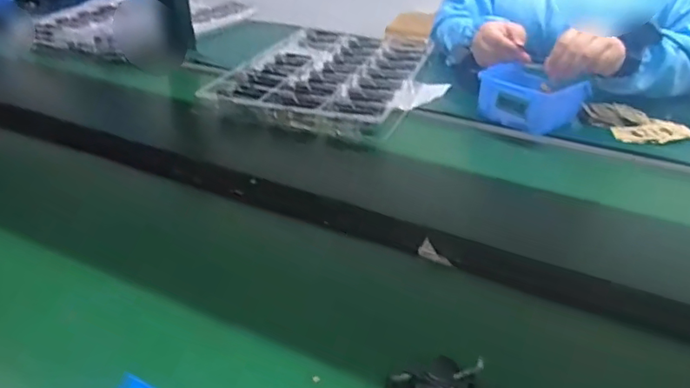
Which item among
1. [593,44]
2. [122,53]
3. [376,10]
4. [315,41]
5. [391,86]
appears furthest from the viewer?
[376,10]

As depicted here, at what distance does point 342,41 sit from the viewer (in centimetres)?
111.3

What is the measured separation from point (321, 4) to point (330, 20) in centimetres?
8.1

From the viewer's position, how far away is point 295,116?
2.471 ft

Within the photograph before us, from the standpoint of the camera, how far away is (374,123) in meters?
0.745

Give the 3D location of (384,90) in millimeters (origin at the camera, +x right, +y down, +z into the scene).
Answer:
(64, -167, 864)

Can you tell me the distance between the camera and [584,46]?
76.1 centimetres

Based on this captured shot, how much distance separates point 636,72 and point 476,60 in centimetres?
24.3

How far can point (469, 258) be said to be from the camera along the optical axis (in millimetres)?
655

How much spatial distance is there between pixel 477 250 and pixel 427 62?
1.648 ft

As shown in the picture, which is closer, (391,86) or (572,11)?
(391,86)

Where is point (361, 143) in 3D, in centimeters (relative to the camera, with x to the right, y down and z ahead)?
(2.2, -7.0, 74.8)

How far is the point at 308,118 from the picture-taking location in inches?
29.69

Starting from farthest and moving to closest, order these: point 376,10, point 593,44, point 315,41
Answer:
point 376,10 > point 315,41 > point 593,44

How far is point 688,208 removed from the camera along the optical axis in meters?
0.996

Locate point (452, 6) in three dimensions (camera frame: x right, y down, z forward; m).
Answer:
(0.222, -0.388, 1.110)

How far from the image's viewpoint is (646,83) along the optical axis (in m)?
0.831

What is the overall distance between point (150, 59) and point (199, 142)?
177 mm

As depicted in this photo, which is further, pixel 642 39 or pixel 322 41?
pixel 322 41

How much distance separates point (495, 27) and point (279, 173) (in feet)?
1.392

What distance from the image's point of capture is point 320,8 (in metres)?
2.318

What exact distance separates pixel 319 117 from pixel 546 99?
1.033 feet

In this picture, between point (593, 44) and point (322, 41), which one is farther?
point (322, 41)
